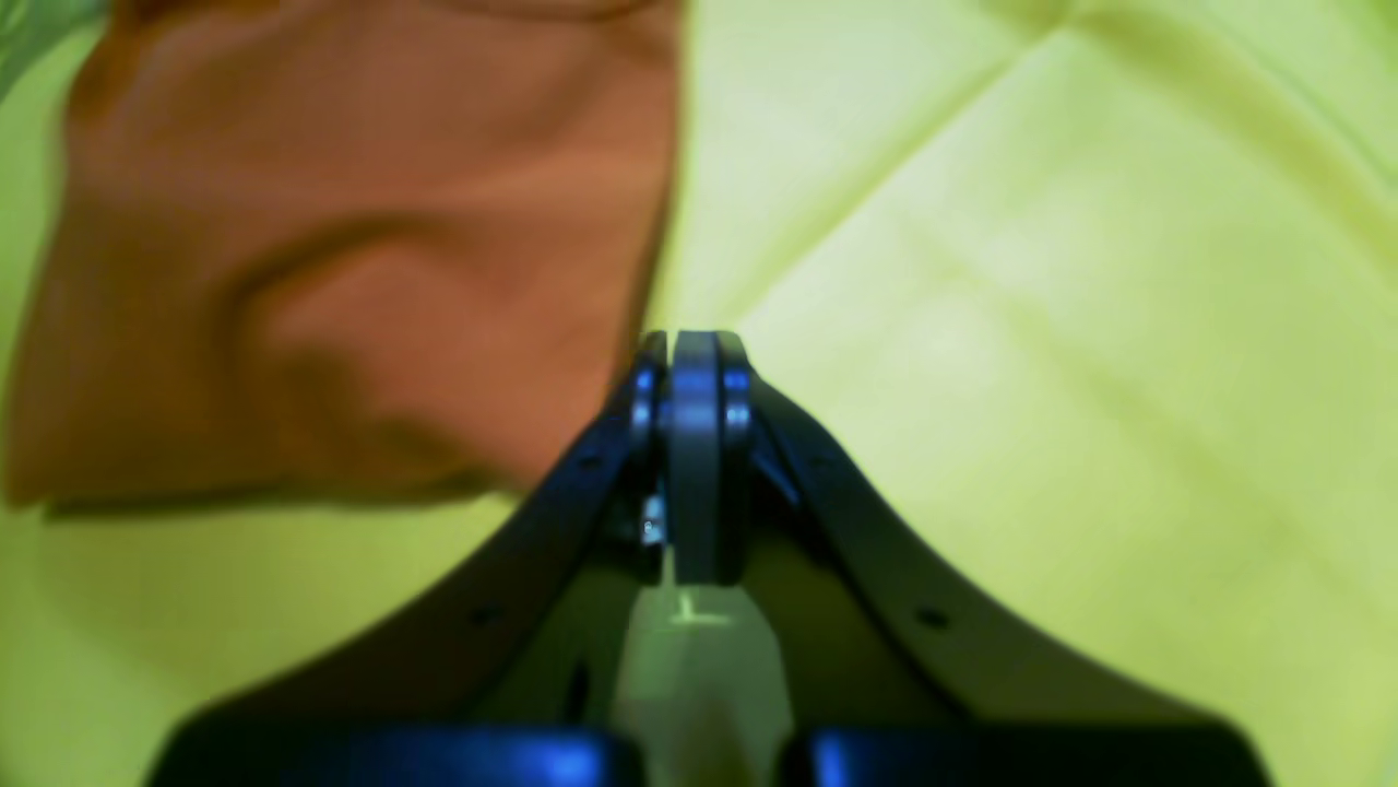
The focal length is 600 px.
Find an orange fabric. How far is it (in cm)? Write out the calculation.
Position in the image: (342, 291)
Opposite edges: (49, 251), (652, 251)
Size in the image = 652 - 49 = 603 px
Real size ≈ 17.9 cm
Depth = focal length · real size / size in the image = 600 · 17.9 / 603 = 17.8 cm
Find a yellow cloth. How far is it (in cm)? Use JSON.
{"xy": [1035, 238], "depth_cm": 19.6}
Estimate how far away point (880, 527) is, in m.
0.072
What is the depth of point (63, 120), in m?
0.186
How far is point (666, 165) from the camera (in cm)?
19.5
